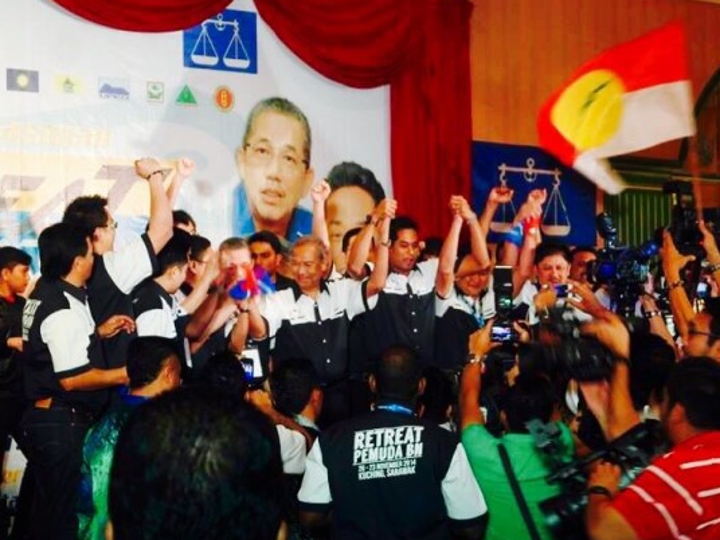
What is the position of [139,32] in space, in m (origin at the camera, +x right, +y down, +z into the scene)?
(-1.45, -1.56, 8.01)

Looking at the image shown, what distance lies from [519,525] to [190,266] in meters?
3.12

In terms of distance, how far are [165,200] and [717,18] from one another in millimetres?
7042

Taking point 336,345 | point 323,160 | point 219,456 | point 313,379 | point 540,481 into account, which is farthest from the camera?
point 323,160

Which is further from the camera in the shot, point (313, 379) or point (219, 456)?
point (313, 379)

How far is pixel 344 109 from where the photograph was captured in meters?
8.88

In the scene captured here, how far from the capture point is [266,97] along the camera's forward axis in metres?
8.50

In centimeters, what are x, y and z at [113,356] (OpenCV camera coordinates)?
(-104, 37, 515)

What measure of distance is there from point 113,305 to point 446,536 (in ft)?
7.20

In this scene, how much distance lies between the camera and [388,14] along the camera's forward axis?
29.5ft

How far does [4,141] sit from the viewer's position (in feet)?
24.4

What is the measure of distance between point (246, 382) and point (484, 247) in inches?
101

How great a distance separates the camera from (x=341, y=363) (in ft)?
21.7

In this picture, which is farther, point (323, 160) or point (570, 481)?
point (323, 160)

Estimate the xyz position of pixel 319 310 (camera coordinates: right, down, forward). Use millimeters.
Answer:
(-224, 224, 6655)

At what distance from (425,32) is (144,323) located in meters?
4.40

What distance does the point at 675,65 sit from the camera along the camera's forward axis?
10005 mm

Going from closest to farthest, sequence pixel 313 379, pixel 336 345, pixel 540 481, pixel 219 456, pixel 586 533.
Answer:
pixel 219 456
pixel 586 533
pixel 540 481
pixel 313 379
pixel 336 345

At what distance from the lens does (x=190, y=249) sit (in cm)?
636

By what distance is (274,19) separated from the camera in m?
8.53

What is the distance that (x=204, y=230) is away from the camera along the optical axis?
8.17 meters

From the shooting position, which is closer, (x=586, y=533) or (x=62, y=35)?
(x=586, y=533)

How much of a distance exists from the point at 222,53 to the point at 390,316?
2.55m
